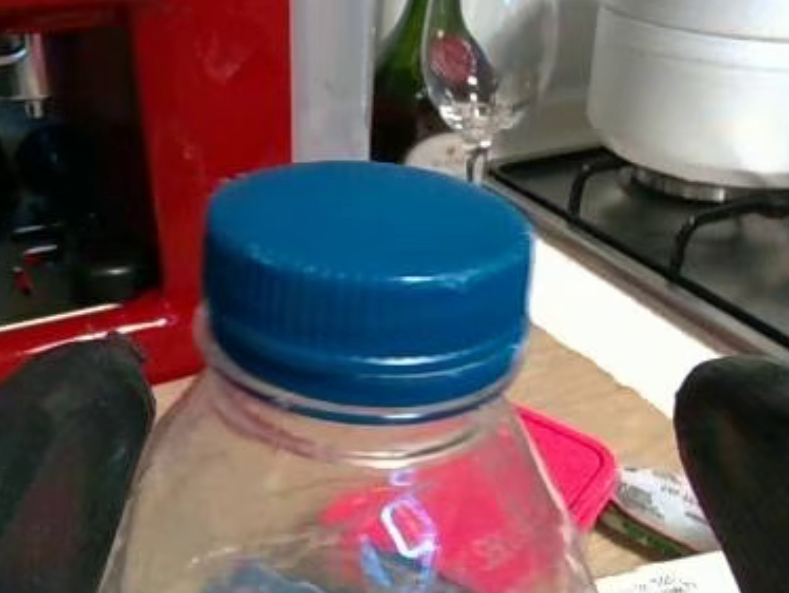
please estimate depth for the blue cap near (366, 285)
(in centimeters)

7.1cm

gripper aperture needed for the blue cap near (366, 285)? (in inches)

1.2in

